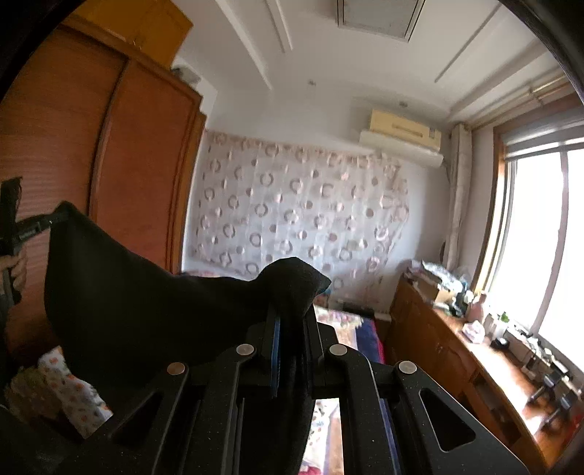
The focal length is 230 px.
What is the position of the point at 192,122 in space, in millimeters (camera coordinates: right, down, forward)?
(-640, -834, 1230)

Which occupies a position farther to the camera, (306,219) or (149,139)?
(306,219)

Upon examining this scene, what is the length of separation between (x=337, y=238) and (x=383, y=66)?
1.717 m

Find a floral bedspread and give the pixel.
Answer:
[73,394]

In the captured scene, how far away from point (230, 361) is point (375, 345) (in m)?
1.428

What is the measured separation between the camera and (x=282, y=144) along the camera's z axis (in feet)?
6.985

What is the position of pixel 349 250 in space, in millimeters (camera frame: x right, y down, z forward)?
(591, 4, 2252)

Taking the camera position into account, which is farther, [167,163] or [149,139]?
[167,163]

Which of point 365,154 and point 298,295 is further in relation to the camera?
point 365,154

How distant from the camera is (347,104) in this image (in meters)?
1.988

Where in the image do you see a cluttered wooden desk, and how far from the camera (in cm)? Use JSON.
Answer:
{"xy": [474, 351], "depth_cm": 87.2}

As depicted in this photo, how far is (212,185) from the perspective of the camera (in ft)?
7.478

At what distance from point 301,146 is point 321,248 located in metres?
1.050

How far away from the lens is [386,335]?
2.053m

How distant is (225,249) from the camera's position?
2.387 m

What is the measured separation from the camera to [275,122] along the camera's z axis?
2101mm

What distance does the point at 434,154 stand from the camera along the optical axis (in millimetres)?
1770

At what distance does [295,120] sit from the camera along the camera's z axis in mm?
2077

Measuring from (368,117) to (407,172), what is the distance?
70.0 centimetres
